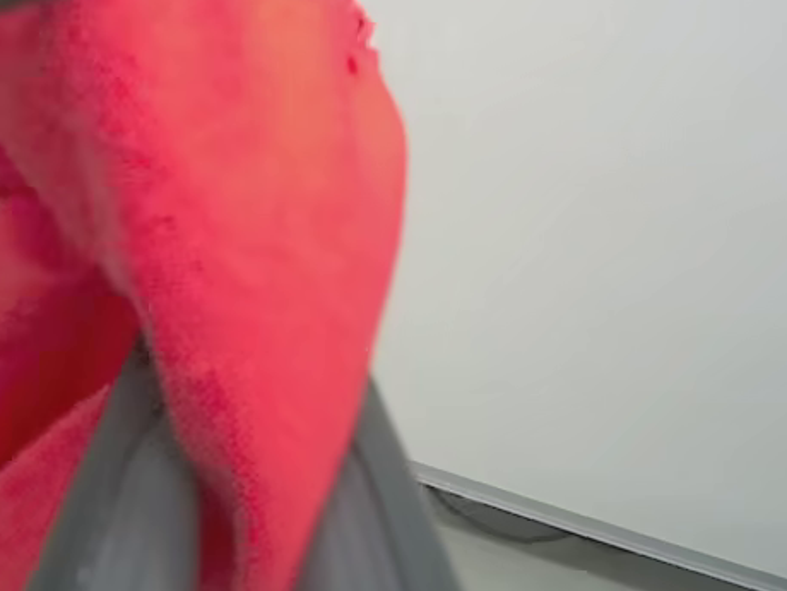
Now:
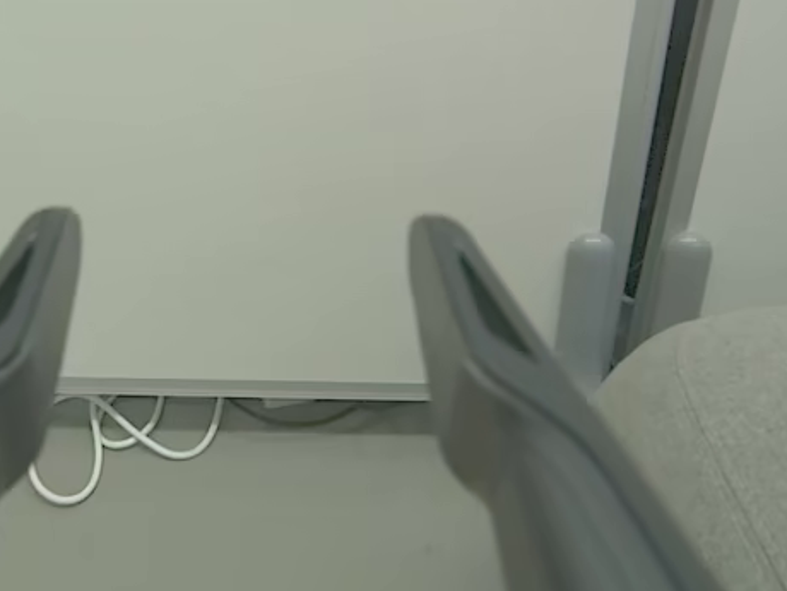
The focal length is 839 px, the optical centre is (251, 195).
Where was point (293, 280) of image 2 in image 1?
[548, 384]
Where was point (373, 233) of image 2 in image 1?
[668, 360]
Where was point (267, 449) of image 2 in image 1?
[457, 554]
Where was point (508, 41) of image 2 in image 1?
out of view
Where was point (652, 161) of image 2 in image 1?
out of view
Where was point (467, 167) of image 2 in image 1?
out of view
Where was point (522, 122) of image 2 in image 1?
out of view
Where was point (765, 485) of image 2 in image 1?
out of view
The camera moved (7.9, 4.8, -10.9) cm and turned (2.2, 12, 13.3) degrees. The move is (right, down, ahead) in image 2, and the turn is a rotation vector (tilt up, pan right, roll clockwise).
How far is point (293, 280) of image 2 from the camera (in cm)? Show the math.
Same point in image 1: (548, 384)
Lens distortion: small
Corrected for the turn = (548, 384) rotated by (-2.2, -12, -13.3) degrees = (401, 356)
Disparity in x = 401 - 293 = 108 px
Pixels from centre = 401 - 251 = 150 px
Depth = (focal length * move right - pixels from centre * move ahead) / disparity = (839 * 7.9 - 150 * (-10.9)) / 108 = (6628.1 - (-1635)) / 108 = 8263.1 / 108 = 76.5 cm
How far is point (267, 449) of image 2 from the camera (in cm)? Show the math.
Same point in image 1: (457, 554)
Lens distortion: small
Corrected for the turn = (457, 554) rotated by (-2.2, -12, -13.3) degrees = (359, 542)
Disparity in y = 542 - 449 = 93 px
Pixels from centre = 542 - 195 = 347 px
Depth = (focal length * move down - pixels from centre * move ahead) / disparity = (839 * 4.8 - 347 * (-10.9)) / 93 = (4027.2 - (-3782.3)) / 93 = 7809.5 / 93 = 84.0 cm
